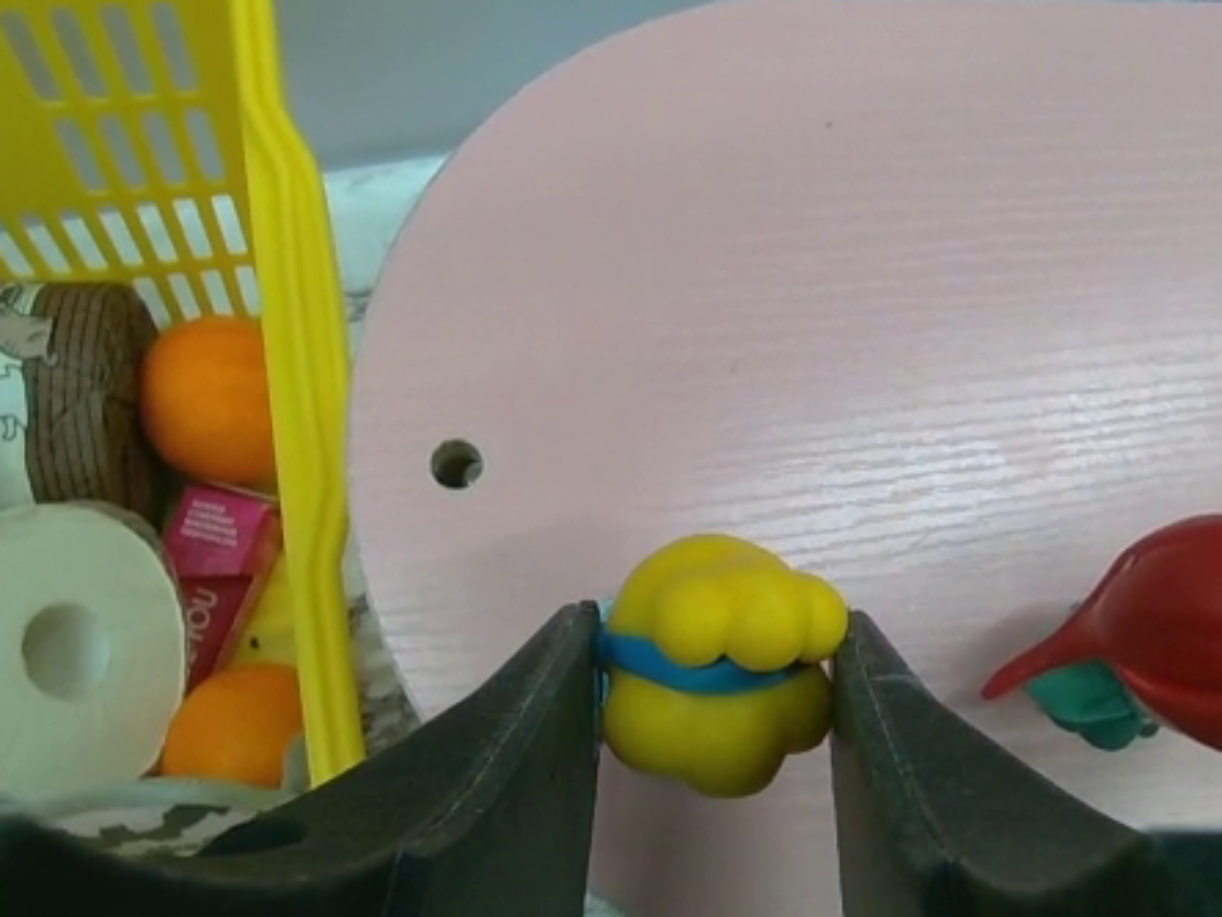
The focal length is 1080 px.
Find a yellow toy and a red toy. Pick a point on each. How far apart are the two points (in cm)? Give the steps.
Yellow toy: at (716, 634), depth ≈ 12.4 cm
Red toy: at (1217, 620), depth ≈ 13.9 cm
Gap across the image ≈ 6.4 cm
Depth gap = 13.9 - 12.4 = 1.5 cm
Total distance = sqrt(gap across the image^2 + depth gap^2) = sqrt(6.4^2 + 1.5^2) = 6.6 cm
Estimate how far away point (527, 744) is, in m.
0.095
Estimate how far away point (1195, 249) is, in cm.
21.1
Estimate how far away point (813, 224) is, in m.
0.197
